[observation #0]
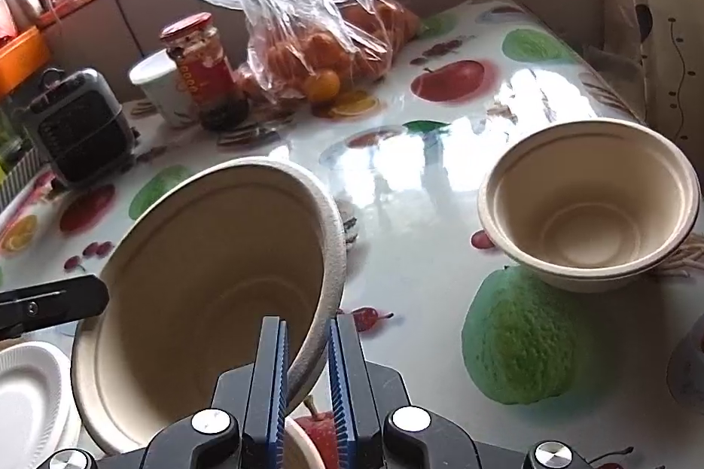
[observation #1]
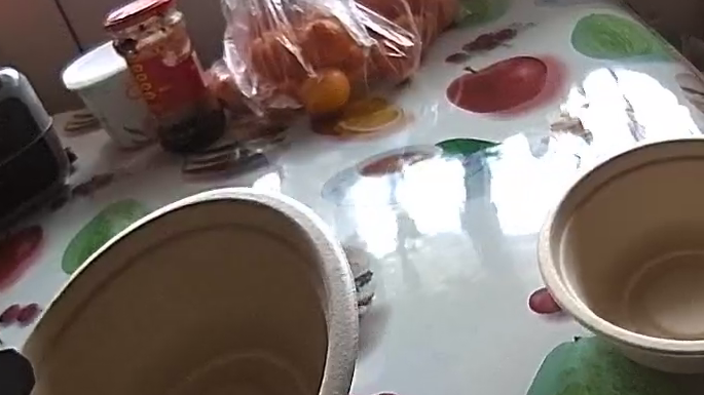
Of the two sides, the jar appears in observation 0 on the left.
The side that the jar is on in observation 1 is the left.
